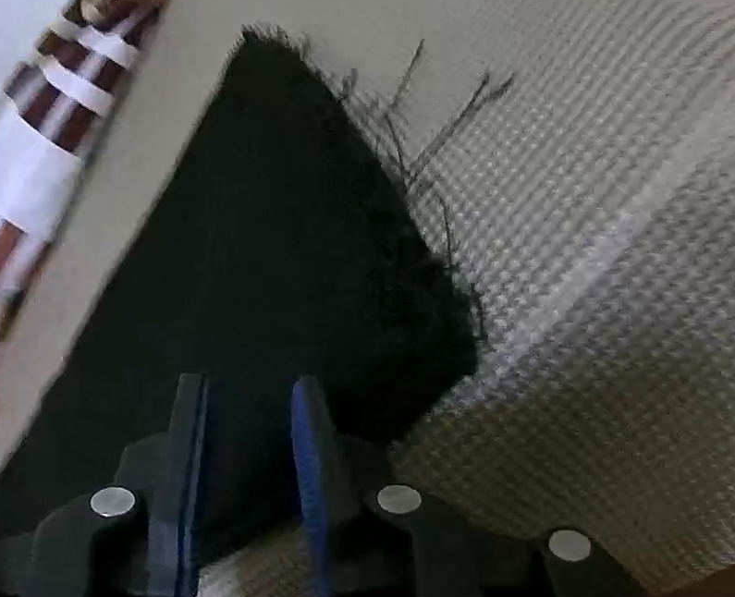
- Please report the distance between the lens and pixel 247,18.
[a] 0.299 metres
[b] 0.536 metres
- a
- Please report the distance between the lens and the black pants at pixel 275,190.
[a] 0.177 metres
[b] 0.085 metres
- a
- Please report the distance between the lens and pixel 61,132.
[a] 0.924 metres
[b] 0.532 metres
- b
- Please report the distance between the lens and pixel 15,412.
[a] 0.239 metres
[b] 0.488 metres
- b
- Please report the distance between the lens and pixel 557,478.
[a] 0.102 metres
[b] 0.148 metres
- a
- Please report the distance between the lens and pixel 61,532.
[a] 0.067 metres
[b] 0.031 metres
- a
